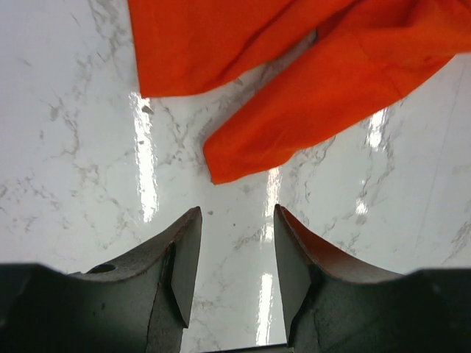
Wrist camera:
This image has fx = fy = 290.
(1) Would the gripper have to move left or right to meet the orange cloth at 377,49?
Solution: Right.
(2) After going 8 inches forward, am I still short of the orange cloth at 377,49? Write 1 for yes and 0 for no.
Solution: 0
